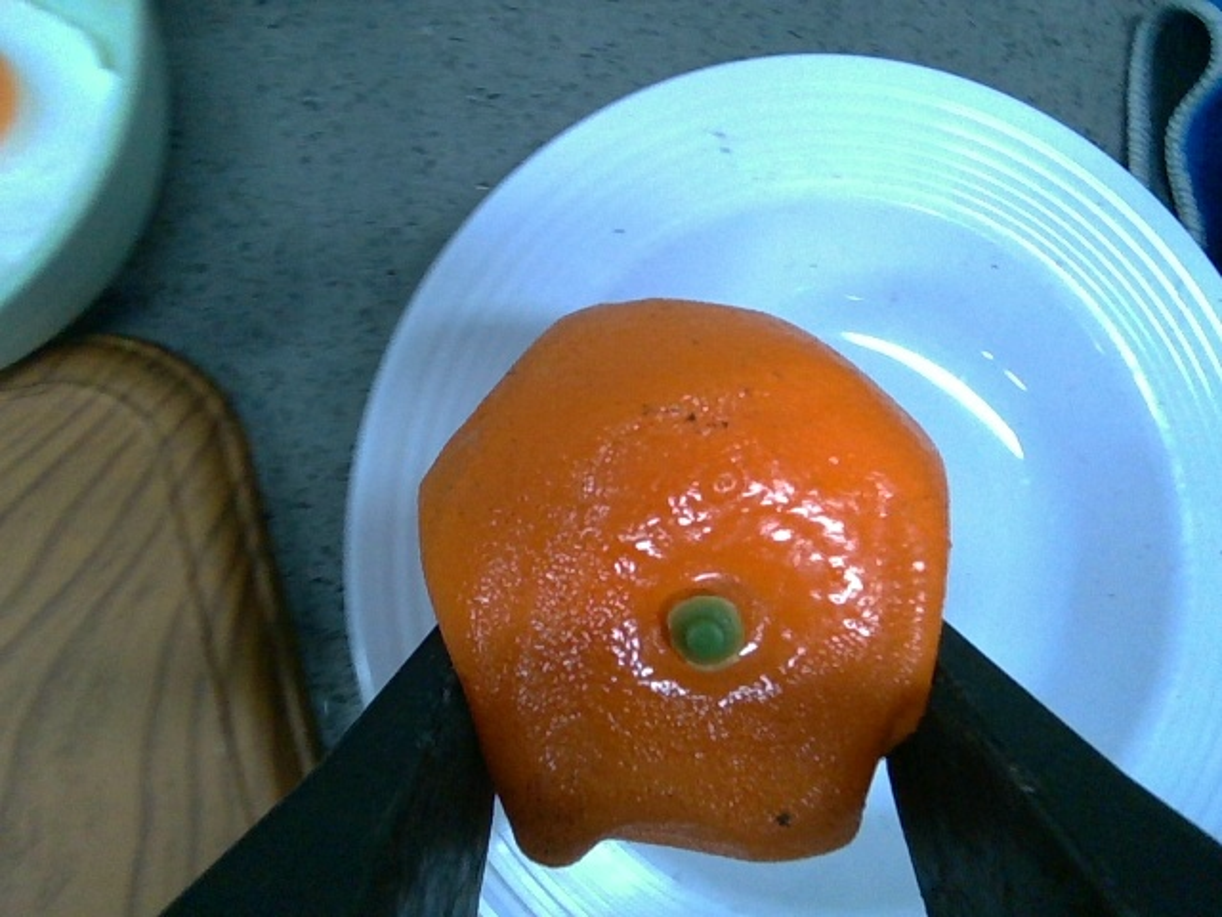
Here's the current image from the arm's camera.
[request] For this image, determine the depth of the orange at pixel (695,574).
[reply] 7.5cm
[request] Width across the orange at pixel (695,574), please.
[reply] 5.4cm
